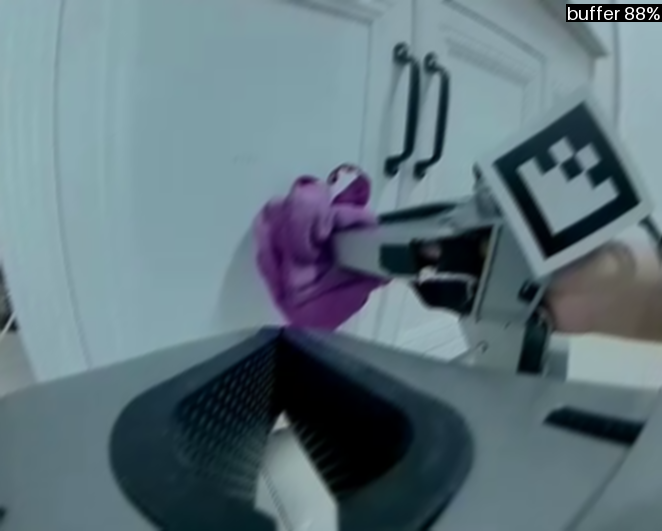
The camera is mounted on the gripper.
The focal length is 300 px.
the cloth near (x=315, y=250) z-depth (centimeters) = 21.5
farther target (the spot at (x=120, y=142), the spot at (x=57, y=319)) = spot at (x=57, y=319)
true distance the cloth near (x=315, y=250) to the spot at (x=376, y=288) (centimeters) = 5.4
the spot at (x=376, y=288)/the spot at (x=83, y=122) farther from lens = spot at (x=376, y=288)
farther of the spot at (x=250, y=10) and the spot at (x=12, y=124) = spot at (x=250, y=10)
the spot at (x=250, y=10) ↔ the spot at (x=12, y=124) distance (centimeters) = 17.8
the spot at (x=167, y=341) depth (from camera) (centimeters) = 23.2
